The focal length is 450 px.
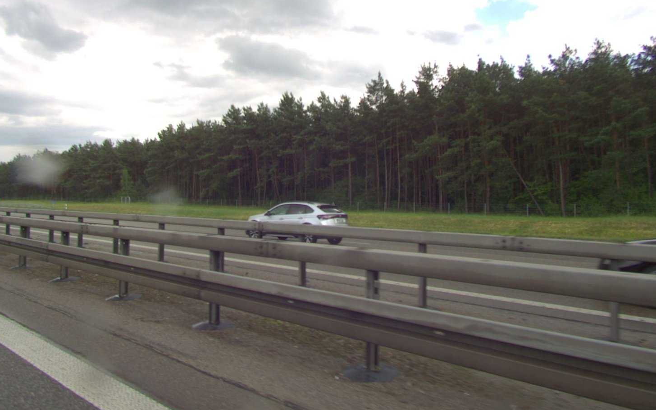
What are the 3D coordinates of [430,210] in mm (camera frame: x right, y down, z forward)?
(11305, 514, 51258)

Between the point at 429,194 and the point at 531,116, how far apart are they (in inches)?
592

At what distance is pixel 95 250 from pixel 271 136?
4767 cm

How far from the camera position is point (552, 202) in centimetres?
4120

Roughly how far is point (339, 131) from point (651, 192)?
29.1 metres

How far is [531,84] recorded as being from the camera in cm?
4306

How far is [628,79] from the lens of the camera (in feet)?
122

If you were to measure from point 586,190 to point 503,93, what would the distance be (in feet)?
39.1

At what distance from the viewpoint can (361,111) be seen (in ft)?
173

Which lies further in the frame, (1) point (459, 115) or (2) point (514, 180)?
(1) point (459, 115)

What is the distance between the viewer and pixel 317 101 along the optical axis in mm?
59788

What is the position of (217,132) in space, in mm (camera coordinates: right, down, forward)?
(-16818, -10732, 66966)

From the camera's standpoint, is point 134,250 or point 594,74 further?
point 594,74

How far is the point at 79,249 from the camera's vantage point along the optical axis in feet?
38.0

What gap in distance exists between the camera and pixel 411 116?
4942 centimetres

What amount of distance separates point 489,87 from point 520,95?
280cm

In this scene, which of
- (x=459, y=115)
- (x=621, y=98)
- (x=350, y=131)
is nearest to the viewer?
(x=621, y=98)

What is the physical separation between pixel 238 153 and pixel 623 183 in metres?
45.1

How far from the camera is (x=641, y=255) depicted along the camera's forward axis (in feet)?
14.9

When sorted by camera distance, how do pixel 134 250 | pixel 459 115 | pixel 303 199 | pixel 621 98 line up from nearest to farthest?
pixel 134 250
pixel 621 98
pixel 459 115
pixel 303 199

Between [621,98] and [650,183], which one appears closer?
[621,98]

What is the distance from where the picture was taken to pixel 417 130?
54140mm

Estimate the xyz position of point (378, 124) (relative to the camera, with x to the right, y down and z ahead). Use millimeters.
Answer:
(5800, -9206, 52772)
